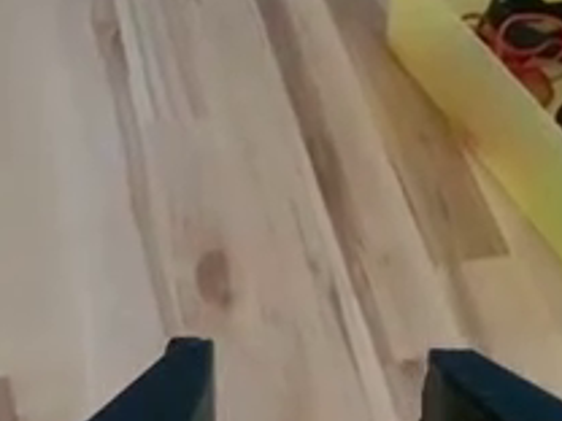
the spot at pixel <444, 335>-the spot at pixel <341, 22> closer to camera	The spot at pixel <444, 335>.
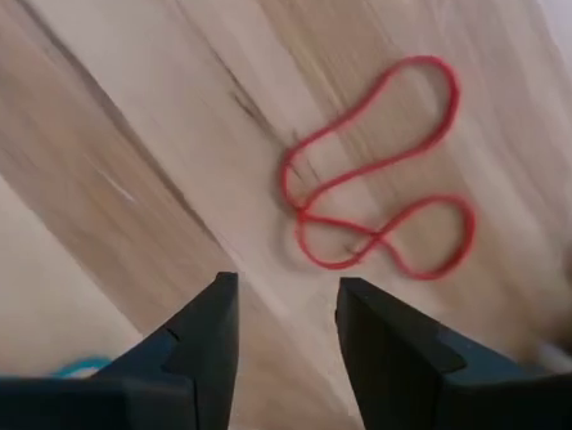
the spot at pixel <154, 397>-the spot at pixel <418, 186> closer to camera	The spot at pixel <154, 397>.
